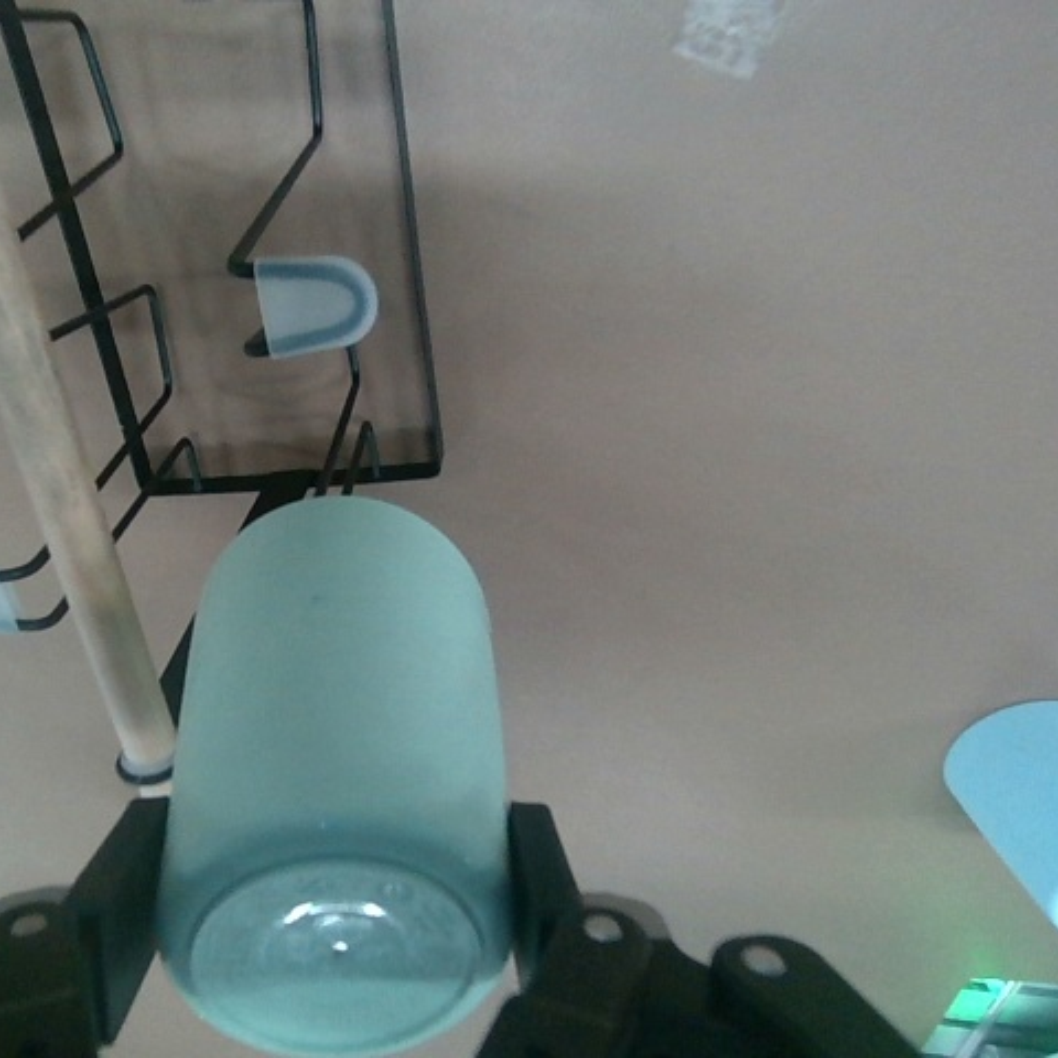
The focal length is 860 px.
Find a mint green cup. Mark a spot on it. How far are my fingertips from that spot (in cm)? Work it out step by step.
Where the fingertips would meet: at (346, 843), depth ≈ 16.4 cm
Mint green cup: at (336, 902), depth ≈ 12.3 cm
Forward = object depth - fingertip depth = 12.3 - 16.4 = -4.1 cm
Right of the fingertips ≈ 0.1 cm
Down from the fingertips ≈ -0.6 cm
Distance = √(forward² + right² + down²) = √((-4.1)² + 0.1² + (-0.6)²) = 4.1 cm
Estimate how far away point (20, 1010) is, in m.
0.09
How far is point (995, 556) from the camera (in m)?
0.36
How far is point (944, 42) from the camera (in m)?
0.27
